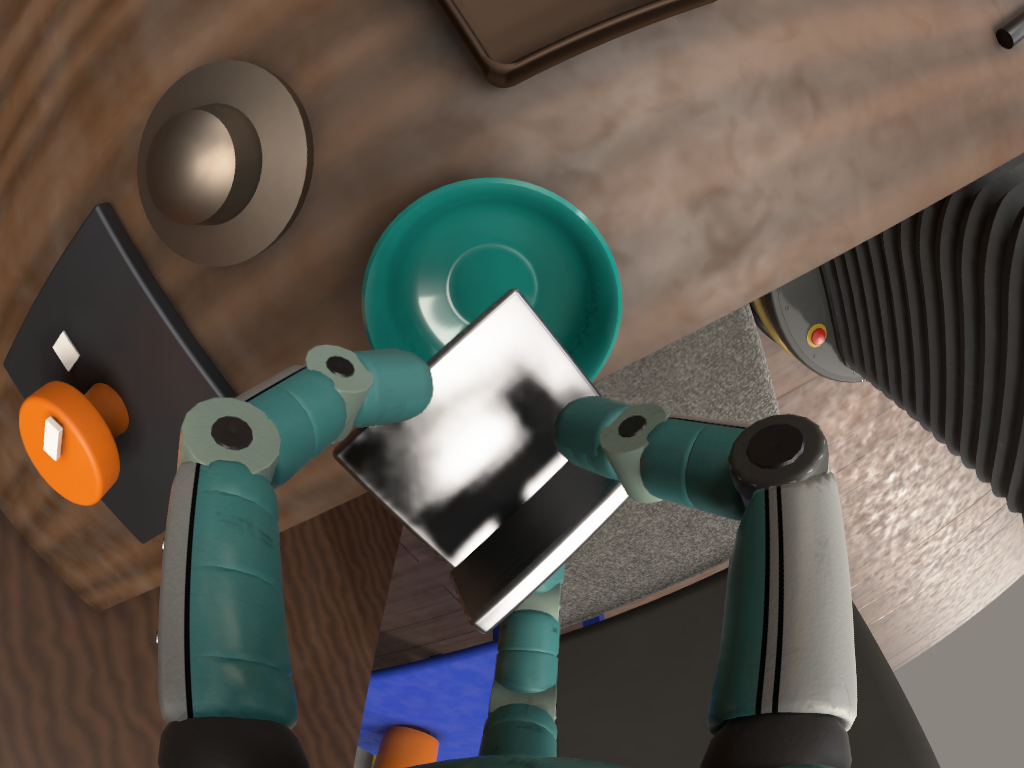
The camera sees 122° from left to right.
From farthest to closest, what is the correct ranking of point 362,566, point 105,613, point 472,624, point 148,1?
point 362,566 > point 105,613 > point 148,1 > point 472,624

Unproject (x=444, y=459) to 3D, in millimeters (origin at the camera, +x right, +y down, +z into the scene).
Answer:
(-19, 22, 136)

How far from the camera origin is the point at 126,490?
28.3 centimetres

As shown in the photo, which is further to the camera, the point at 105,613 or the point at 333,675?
the point at 333,675

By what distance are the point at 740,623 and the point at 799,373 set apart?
1.260 meters

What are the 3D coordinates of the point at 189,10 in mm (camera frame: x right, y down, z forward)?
(-172, -199, 160)

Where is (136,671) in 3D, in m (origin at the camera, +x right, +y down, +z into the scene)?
(-0.486, 0.372, 0.407)

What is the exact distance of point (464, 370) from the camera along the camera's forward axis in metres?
0.135

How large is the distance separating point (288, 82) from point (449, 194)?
0.375 ft

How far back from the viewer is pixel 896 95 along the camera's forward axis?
181 millimetres

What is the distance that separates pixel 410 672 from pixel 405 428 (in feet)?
3.080

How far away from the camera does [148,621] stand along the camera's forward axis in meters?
0.467

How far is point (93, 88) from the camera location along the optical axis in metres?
0.170

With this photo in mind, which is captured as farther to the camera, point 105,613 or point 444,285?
point 105,613

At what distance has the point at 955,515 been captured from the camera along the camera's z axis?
1.415 meters

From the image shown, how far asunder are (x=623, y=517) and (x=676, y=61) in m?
0.584

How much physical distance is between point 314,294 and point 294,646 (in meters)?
0.728

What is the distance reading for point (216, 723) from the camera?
3.6 cm

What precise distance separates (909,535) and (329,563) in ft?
6.874

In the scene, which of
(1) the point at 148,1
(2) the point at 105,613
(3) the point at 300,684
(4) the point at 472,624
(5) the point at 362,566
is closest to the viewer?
(4) the point at 472,624

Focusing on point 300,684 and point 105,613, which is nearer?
point 105,613

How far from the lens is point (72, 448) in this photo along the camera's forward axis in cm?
19.4

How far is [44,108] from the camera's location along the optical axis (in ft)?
0.549
